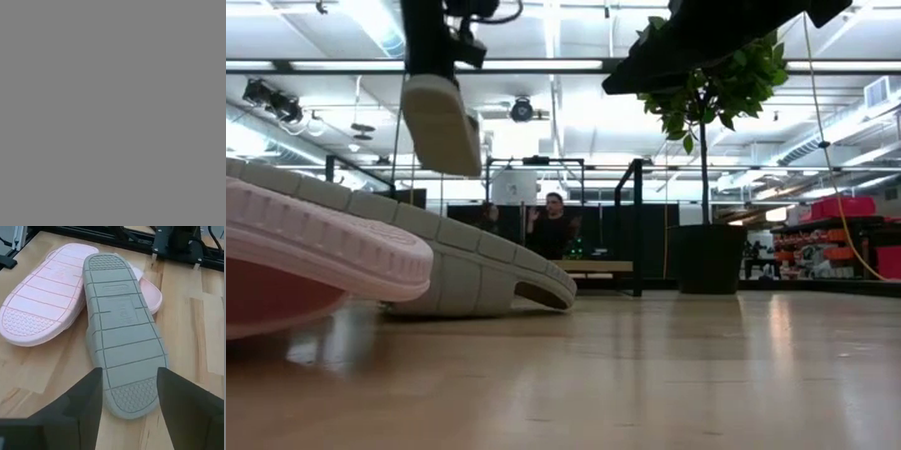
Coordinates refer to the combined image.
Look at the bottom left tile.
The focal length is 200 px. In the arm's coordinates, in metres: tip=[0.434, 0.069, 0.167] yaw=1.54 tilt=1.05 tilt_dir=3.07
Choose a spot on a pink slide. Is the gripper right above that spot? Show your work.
Pink slide: pixel (43, 295)
Where the gripper would land: (110, 446)
Gap right in the picture ≈ -0.112 m
Gap up in the picture ≈ 0.193 m
Picture right, in the arm's axes = (cos(yaw), sin(yaw)) = (cos(1.54), sin(1.54)) = (0.031, 1.000)
Picture up, in the arm's axes = (-sin(yaw), cos(yaw)) = (-1.000, 0.031)
Move = gap right × picture right + gap up × picture up = -0.112 × (0.031, 1.000) + 0.193 × (-1.000, 0.031) = (-0.196, -0.106) m
Goal = tip + move = (0.434, 0.069) + (-0.196, -0.106) = (0.238, -0.037) m
Length of the move = √((-0.196)² + (-0.106)²) = 0.223 m
Lined up (within 0.02 m)? 0.223 ≥ 0.02, so no
